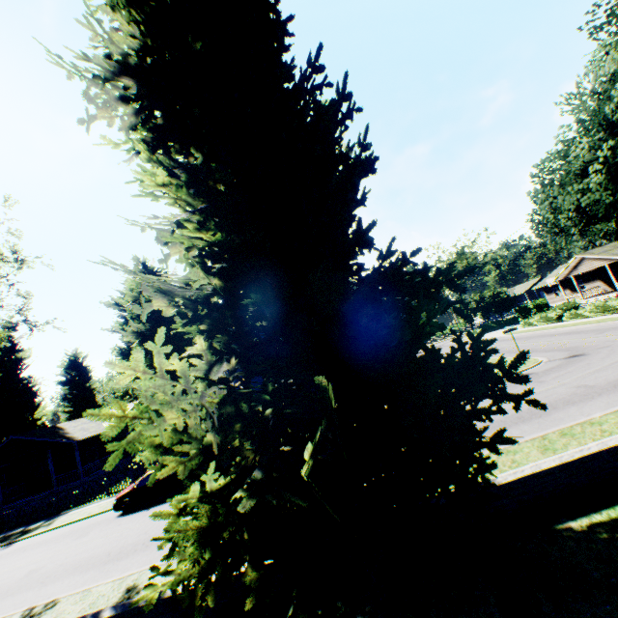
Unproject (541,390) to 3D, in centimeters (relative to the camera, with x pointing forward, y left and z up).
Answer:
(1409, -1059, -372)

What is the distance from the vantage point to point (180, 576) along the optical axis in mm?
4672

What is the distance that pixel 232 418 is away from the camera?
4684 mm

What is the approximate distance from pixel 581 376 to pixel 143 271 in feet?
89.8

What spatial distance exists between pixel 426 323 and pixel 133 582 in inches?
449

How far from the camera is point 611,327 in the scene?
2267 centimetres

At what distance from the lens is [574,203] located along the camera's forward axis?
24.7 meters

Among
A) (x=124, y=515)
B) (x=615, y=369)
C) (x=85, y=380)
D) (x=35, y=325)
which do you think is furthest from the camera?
(x=85, y=380)

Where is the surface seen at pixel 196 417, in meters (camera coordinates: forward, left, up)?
(4.21, 1.53, -1.48)

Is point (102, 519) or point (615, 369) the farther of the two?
point (102, 519)

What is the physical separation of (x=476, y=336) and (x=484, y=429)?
1.98 meters

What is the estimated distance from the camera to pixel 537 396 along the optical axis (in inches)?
531

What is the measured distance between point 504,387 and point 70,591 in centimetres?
1431

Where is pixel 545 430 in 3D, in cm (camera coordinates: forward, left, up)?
(1016, -776, -398)

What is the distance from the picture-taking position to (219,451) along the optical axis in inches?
180

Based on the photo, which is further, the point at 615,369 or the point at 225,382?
the point at 615,369

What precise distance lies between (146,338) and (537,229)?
40626 mm

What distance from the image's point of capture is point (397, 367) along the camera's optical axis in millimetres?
4109

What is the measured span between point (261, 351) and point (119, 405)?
238 centimetres

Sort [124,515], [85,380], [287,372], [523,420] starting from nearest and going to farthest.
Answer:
[287,372], [523,420], [124,515], [85,380]

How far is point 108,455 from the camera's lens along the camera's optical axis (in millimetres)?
31484

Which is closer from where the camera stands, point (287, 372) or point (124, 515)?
point (287, 372)

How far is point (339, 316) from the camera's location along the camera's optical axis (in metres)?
5.57
